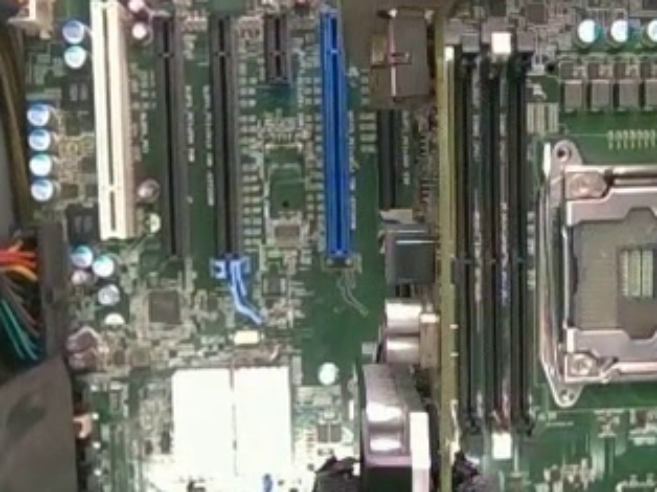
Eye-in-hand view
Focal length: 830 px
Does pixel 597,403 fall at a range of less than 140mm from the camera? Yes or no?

no

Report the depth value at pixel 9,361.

about 279mm

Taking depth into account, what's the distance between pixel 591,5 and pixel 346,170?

about 112mm

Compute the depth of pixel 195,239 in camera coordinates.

about 315mm

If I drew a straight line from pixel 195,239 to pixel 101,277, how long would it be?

about 37mm

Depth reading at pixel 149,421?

about 320mm

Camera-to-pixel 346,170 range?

about 311mm

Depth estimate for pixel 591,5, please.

about 309mm

